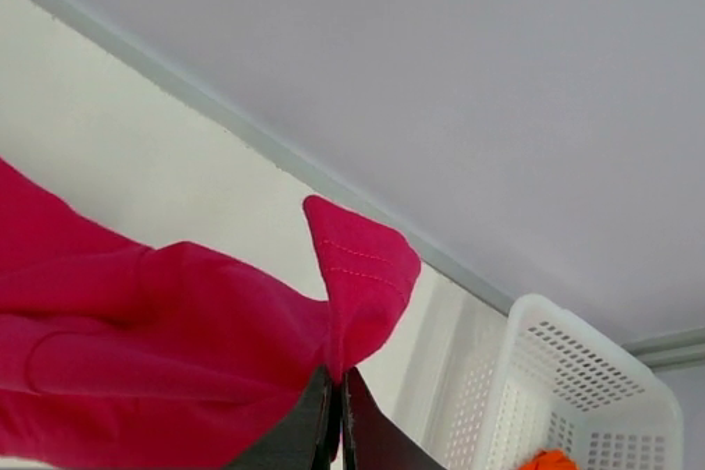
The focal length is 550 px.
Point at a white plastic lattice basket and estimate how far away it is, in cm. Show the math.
Position in the image: (535, 382)
Edge pixels: (440, 383), (671, 391)
Apparent size = sqrt((671 - 440)^2 + (391 - 383)^2) = 231 px
Actual size ≈ 25.1 cm
Distance from the camera = focal length * actual size / apparent size = 550 * 25.1 / 231 = 59.8 cm
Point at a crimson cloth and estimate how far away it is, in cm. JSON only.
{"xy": [43, 287], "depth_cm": 31.5}
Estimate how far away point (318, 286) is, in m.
0.524
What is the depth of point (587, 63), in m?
0.378
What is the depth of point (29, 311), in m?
0.312
